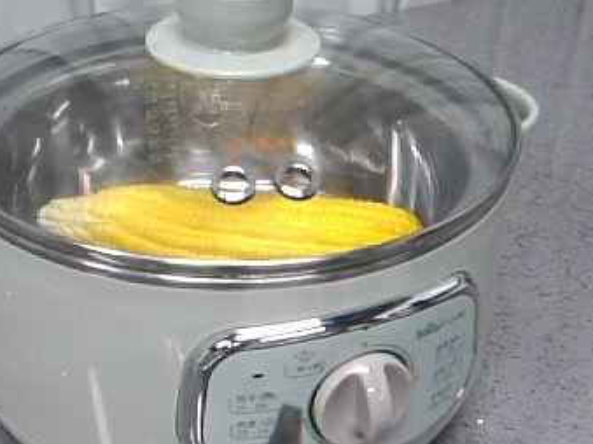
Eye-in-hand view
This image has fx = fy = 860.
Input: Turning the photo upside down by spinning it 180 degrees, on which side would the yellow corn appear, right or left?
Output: Right.
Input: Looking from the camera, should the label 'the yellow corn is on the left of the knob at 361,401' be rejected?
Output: No.
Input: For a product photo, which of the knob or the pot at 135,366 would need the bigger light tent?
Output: The pot.
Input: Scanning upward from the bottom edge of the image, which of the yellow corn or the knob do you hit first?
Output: The knob.
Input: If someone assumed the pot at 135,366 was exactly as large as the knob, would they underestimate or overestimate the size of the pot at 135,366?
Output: Underestimate.
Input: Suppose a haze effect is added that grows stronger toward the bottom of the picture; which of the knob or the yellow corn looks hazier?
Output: The knob.
